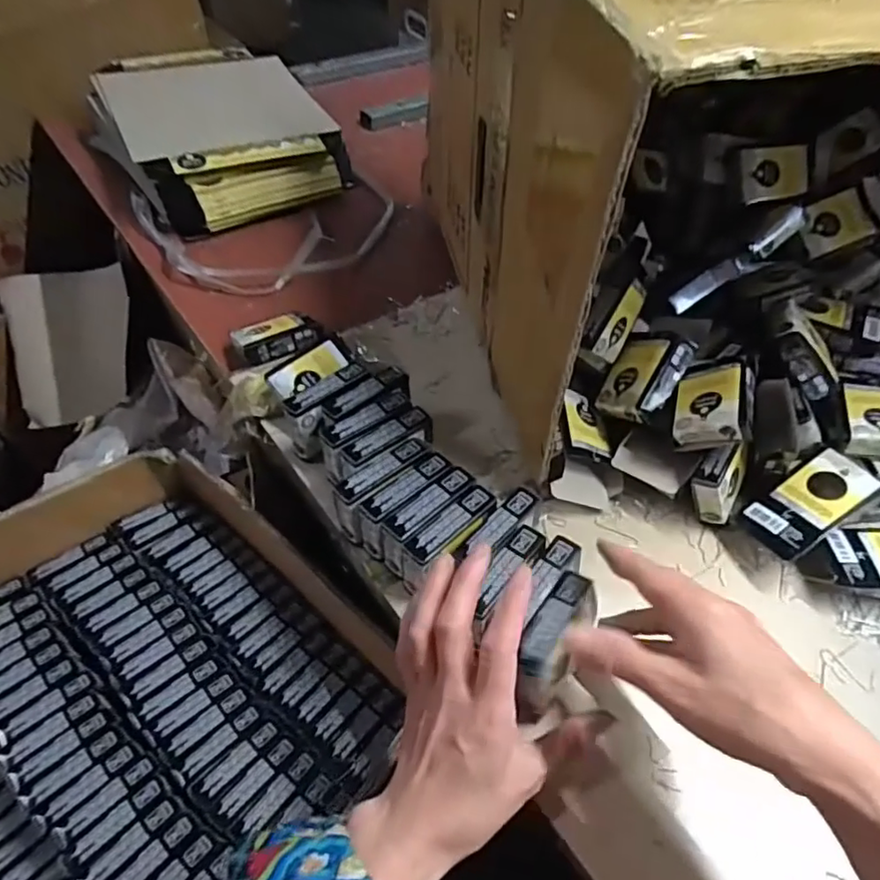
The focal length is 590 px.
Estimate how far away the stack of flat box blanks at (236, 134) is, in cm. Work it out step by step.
Opposite edges: (90, 144), (344, 144)
Physical size ≈ 32.7 cm
Size in pixels = 344 − 90 = 254 px
Depth = focal length × physical size / size in pixels = 590 × 32.7 / 254 = 76.0 cm
